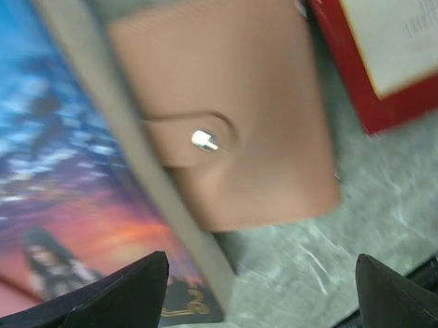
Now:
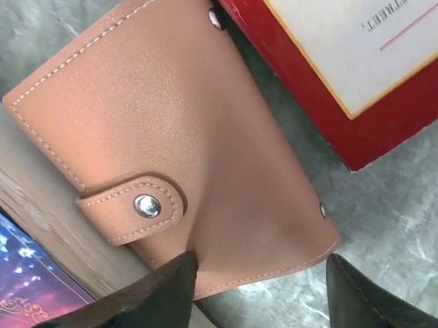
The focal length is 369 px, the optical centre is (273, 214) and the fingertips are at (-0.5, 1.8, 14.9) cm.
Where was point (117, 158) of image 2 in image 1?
[189, 96]
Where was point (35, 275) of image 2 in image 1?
[102, 172]
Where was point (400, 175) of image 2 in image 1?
[398, 151]
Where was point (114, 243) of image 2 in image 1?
[166, 163]
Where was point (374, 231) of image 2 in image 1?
[369, 192]
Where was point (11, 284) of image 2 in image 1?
[76, 176]
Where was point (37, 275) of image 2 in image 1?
[103, 172]
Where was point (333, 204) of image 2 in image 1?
[344, 164]
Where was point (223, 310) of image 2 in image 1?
[233, 239]
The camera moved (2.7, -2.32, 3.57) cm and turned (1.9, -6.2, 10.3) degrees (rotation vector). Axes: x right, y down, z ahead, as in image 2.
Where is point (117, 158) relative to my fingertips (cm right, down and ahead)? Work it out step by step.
Match in image 1: (189, 96)
Lens distortion: small
Corrected for the turn = (189, 96) rotated by (-1.9, 6.2, -10.3) degrees = (213, 124)
Shift in x = 213 − 117 = 96 px
Pixels from centre = 213 − 273 = -60 px
Depth = (focal length × move right − pixels from centre × move ahead) / shift = (369 × 2.7 − (-60) × 3.57) / 96 = (996.3 − (-214.2)) / 96 = 1210.5 / 96 = 12.6 cm
Right of the camera = (x − centre x) × depth / focal length = (117 − 273) × 12.6 / 369 = -5.3 cm
Down from the camera = (y − centre y) × depth / focal length = (158 − 214) × 12.6 / 369 = -1.9 cm
Offset = (right, down, depth) − fingertips = (-5.3, -1.9, 12.6) − (-0.5, 1.8, 14.9) = (-4.8, -3.7, -2.3) cm
Would the fingertips close on that exact spot? no
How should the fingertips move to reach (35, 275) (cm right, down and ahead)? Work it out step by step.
Match in image 1: (102, 172)
Lens distortion: small
Corrected for the turn = (102, 172) rotated by (-1.9, 6.2, -10.3) degrees = (145, 212)
Shift in x = 145 − 35 = 110 px
Pixels from centre = 145 − 273 = -128 px
Depth = (focal length × move right − pixels from centre × move ahead) / shift = (369 × 2.7 − (-128) × 3.57) / 110 = (996.3 − (-456.96)) / 110 = 1453.26 / 110 = 13.2 cm
Right of the camera = (x − centre x) × depth / focal length = (35 − 273) × 13.2 / 369 = -8.5 cm
Down from the camera = (y − centre y) × depth / focal length = (275 − 214) × 13.2 / 369 = 2.2 cm
Offset = (right, down, depth) − fingertips = (-8.5, 2.2, 13.2) − (-0.5, 1.8, 14.9) = (-8.0, 0.4, -1.7) cm
Would the fingertips close on that exact spot? no
